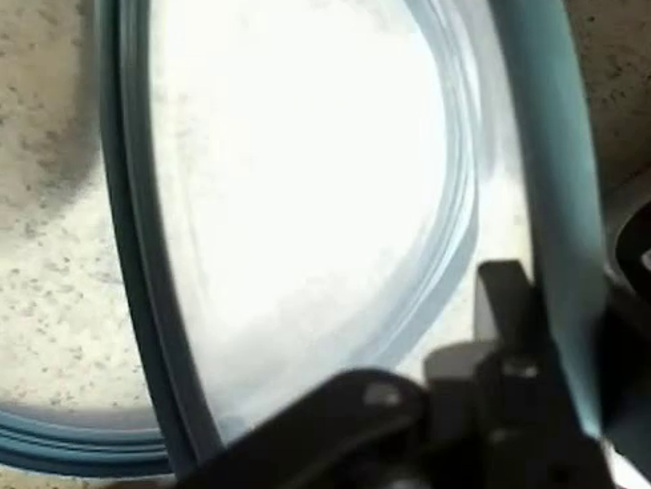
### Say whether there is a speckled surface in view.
Yes, a speckled surface is visible.

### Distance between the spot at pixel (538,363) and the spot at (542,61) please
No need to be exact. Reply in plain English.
About 4 cm apart.

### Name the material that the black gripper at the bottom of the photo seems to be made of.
It seems to be made of plastic, though some small parts may be metal.

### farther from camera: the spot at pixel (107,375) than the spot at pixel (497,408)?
Yes.

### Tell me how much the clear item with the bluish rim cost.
I can't tell what it cost from the photo.

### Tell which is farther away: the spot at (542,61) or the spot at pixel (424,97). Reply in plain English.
The spot at pixel (424,97), it's more distant.

